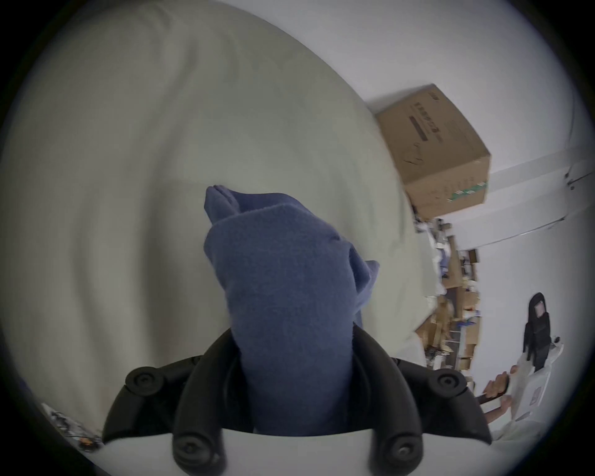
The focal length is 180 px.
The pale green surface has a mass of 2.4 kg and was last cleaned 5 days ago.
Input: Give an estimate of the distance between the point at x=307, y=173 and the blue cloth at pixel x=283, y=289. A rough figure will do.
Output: 20 centimetres
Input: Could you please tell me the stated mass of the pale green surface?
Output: 2.4 kg
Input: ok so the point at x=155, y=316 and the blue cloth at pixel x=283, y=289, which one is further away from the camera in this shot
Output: the point at x=155, y=316
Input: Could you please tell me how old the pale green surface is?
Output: I'm sorry, but the photo can't show how old the pale green surface is.
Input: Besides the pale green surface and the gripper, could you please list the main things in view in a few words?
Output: Blue cloth, cardboard box, background clutter
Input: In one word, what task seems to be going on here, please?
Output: Grasping
